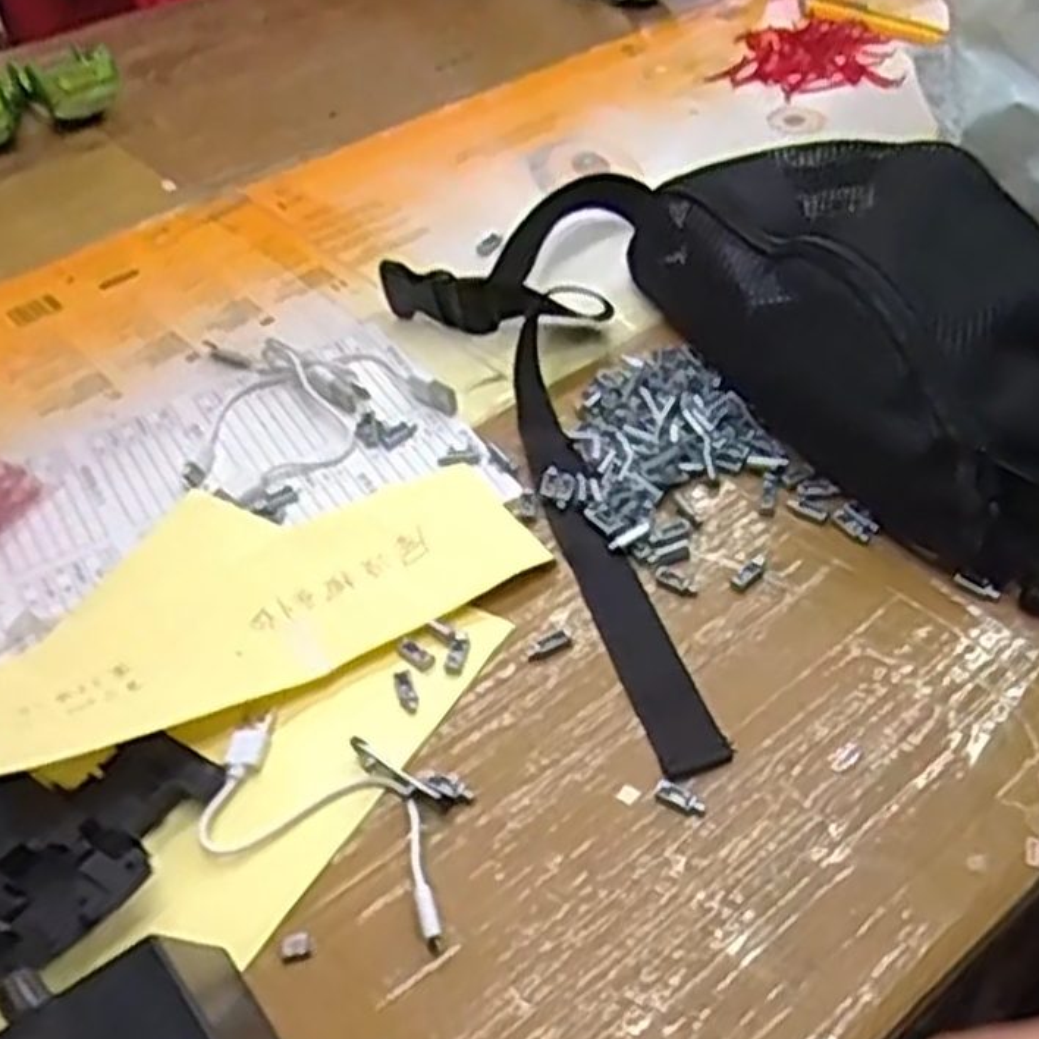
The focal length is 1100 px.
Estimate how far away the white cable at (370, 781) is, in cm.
37.6
